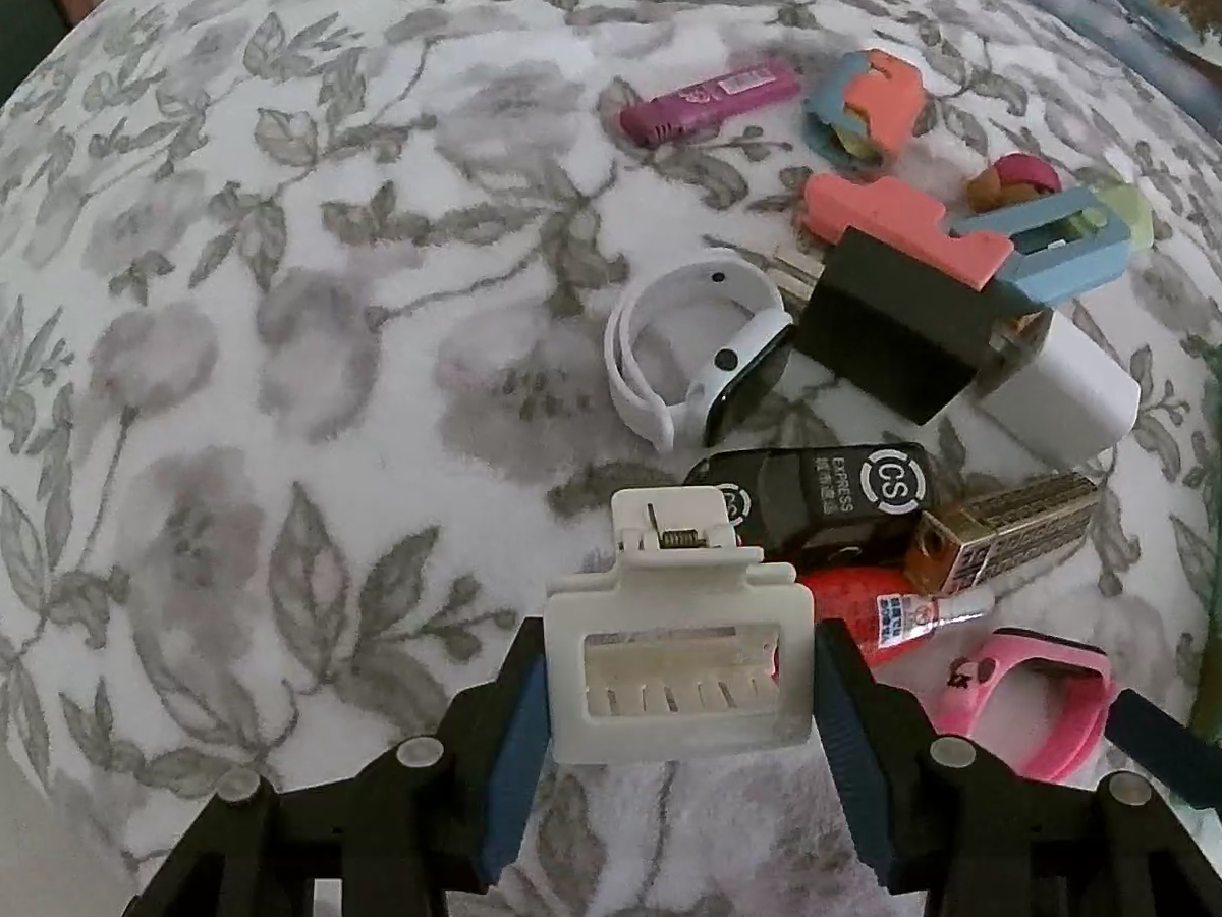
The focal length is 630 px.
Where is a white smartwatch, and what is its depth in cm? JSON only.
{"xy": [745, 365], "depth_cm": 15.3}
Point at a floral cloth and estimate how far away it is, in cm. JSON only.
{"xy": [242, 424], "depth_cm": 16.0}
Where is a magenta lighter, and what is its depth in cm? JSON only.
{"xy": [656, 120], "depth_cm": 20.5}
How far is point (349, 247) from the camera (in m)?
0.18
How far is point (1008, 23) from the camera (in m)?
0.29
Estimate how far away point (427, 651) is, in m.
0.15
